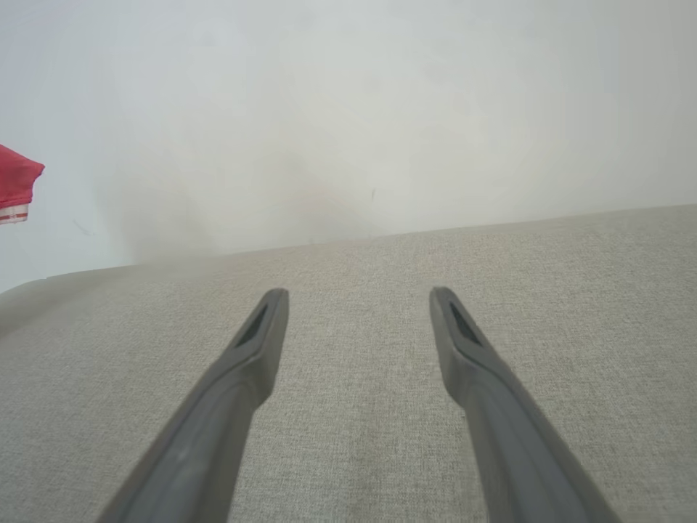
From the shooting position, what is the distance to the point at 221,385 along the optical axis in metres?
0.076

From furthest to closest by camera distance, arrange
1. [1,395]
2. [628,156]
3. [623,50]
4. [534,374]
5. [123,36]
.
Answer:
[123,36] → [628,156] → [623,50] → [1,395] → [534,374]

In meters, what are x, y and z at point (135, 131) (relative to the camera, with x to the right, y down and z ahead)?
(-0.326, -0.200, 0.560)

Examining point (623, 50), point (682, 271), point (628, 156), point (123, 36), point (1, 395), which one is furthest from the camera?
point (123, 36)

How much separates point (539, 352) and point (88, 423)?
0.951 ft

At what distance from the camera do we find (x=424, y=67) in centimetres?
43.5

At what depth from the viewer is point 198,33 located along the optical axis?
0.471m

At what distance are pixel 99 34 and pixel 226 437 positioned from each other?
64.3 cm

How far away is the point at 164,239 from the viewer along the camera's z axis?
0.651 metres

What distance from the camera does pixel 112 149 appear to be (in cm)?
58.6

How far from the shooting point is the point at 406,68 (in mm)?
440

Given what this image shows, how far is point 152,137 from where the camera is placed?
1.837 ft

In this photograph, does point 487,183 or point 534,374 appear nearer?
point 534,374

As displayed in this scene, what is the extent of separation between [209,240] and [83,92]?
286 millimetres

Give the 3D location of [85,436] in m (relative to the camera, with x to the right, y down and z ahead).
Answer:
(-0.166, 0.111, 0.229)

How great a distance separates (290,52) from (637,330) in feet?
1.557

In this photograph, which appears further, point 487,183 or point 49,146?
point 49,146

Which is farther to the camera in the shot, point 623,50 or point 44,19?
point 44,19

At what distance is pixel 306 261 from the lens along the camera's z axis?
37.8 centimetres

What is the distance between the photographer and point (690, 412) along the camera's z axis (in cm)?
15.5

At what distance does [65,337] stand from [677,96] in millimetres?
710

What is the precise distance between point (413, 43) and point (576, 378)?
1.342 feet

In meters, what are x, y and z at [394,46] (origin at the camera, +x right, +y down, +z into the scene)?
(0.057, -0.263, 0.431)
